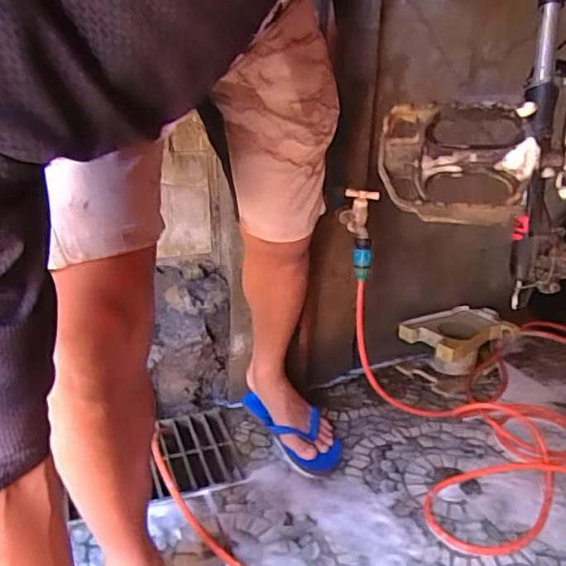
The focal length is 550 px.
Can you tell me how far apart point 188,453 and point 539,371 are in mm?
879

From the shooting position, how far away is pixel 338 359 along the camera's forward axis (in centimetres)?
126.4

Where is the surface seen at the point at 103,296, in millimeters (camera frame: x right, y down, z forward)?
(-144, 11, 440)

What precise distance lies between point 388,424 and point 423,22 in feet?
2.718

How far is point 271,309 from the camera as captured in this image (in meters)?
0.944

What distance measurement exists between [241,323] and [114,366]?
2.103ft

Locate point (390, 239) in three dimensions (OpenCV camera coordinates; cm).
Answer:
(25.6, -10.3, 129.4)

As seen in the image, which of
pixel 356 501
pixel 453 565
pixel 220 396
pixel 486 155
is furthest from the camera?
pixel 220 396

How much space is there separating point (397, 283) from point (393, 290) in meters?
0.021

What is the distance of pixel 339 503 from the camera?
920mm

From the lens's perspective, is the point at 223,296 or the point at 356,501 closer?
the point at 356,501

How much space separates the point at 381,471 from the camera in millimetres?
998

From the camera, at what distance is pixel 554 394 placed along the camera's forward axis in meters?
1.258

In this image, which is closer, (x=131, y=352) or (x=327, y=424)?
(x=131, y=352)

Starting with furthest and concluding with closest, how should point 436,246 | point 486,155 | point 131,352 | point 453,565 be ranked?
point 436,246 → point 453,565 → point 131,352 → point 486,155

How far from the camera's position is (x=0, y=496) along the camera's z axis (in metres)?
0.338

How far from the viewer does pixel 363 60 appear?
1020mm

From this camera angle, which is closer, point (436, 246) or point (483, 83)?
point (483, 83)

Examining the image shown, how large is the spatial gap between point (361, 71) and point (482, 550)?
843mm

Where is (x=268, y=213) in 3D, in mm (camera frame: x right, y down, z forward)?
(-19, -93, 729)

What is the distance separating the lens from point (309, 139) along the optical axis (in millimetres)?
681

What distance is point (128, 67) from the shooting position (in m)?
0.237

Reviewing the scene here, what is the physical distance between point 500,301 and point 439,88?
2.016 ft
